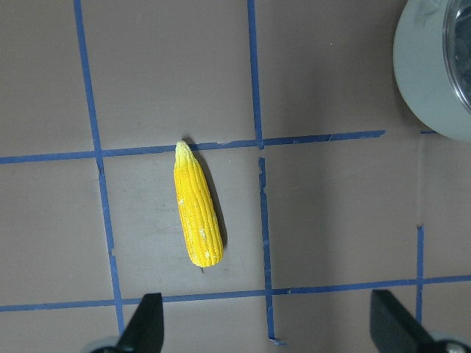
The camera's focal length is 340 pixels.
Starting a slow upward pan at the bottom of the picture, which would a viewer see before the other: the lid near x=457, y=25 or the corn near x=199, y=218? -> The corn
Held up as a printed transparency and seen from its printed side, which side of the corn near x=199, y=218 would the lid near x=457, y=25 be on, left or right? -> Right
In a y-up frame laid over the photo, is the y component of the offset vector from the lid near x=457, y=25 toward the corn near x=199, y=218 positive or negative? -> Negative
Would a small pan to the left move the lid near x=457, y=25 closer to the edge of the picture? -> Yes
